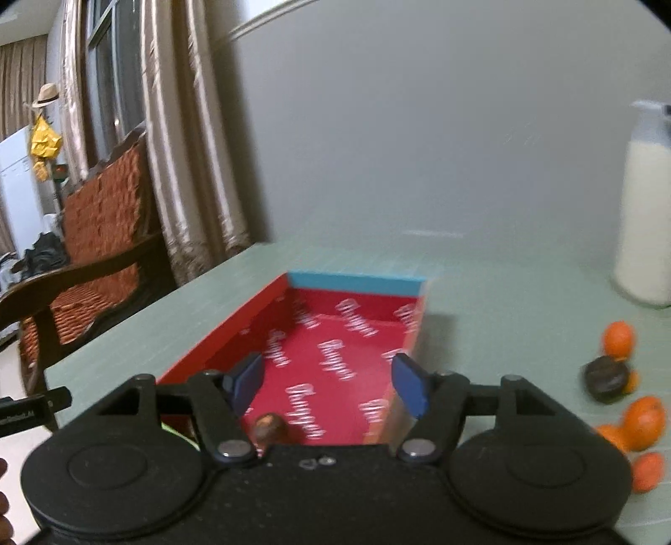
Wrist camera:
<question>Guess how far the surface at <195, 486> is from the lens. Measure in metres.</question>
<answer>0.043 metres.</answer>
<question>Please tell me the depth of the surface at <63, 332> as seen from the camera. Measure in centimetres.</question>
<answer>The surface at <63, 332> sits about 72.1 centimetres away.</answer>
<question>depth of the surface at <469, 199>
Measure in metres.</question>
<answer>I'd say 0.481 metres.</answer>
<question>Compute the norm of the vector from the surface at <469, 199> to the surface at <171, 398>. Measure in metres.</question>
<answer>They're about 0.526 metres apart.</answer>
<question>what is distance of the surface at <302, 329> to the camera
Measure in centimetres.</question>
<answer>It's about 36.6 centimetres away.</answer>
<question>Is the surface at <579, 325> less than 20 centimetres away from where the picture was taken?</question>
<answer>no</answer>
